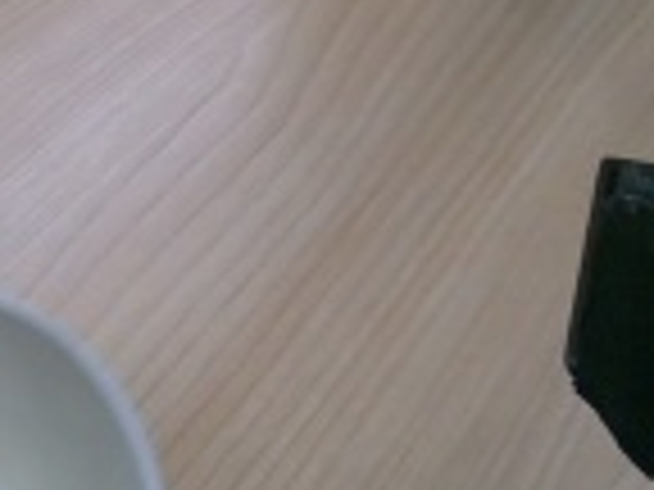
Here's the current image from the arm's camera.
The distance between the lens and the point at x=93, y=61 is 24.7 cm.
The distance between the lens and the point at x=424, y=269 is 25.8 cm.
Measured from the camera, the farther of the point at x=629, y=360 and the point at x=401, y=56 is the point at x=401, y=56.
Straight-line distance, the point at x=93, y=61 to the point at x=333, y=102: 6.5 cm.
